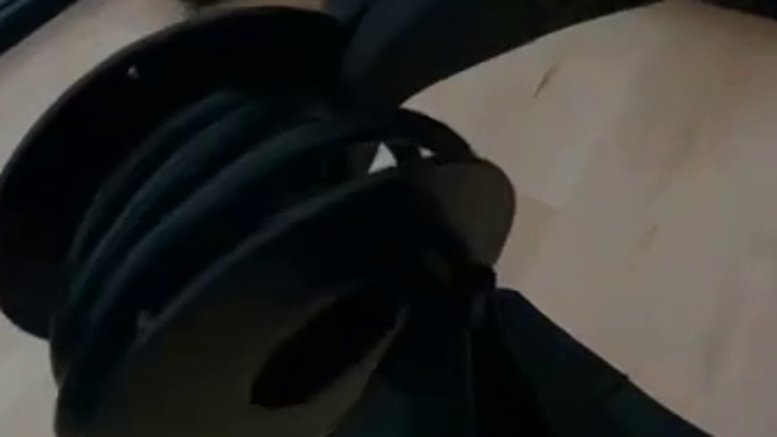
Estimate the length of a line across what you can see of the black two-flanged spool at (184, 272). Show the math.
True size ~ 5.6 cm
Endpoints: (59, 400), (353, 102)
Size in the image = sqrt((353 - 59)**2 + (400 - 102)**2) = 419 px
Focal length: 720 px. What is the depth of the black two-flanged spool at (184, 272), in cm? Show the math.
Distance = focal length * true size / size in the image = 720 * 5.6 / 419 = 9.6 cm
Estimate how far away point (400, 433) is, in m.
0.064
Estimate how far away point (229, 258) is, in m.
0.087
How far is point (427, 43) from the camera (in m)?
0.107
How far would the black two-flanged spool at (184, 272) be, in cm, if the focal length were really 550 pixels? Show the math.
Distance = focal length * true size / size in the image = 550 * 5.6 / 419 = 7.4 cm
